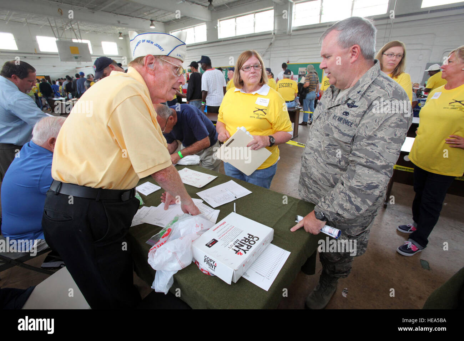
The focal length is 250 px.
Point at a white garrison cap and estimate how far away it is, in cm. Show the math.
Pixel: (158, 44)
Opposite edges: (130, 42), (186, 46)
Span in the image = sqrt((186 - 130)^2 + (46 - 42)^2) = 56 px
Physical span ≈ 25.0 cm
Distance = focal length * physical span / span in the image = 250 * 25.0 / 56 = 111.6 cm
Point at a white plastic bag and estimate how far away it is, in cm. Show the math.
Pixel: (175, 249)
Opposite edges: (151, 287), (199, 214)
Span in the image = sqrt((199 - 151)^2 + (287 - 214)^2) = 87 px
Physical span ≈ 36.2 cm
Distance = focal length * physical span / span in the image = 250 * 36.2 / 87 = 104.0 cm
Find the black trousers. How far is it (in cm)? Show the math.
Pixel: (94, 247)
Opposite edges: (66, 194), (125, 307)
Span in the image = sqrt((125 - 66)^2 + (307 - 194)^2) = 127 px
Physical span ≈ 55.1 cm
Distance = focal length * physical span / span in the image = 250 * 55.1 / 127 = 108.5 cm
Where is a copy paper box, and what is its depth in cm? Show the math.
Pixel: (231, 247)
Opposite edges: (199, 262), (269, 227)
Span in the image = sqrt((269 - 199)^2 + (262 - 227)^2) = 78 px
Physical span ≈ 33.2 cm
Distance = focal length * physical span / span in the image = 250 * 33.2 / 78 = 106.4 cm
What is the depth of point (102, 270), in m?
1.094
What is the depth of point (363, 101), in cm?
109.6
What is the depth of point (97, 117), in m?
0.931
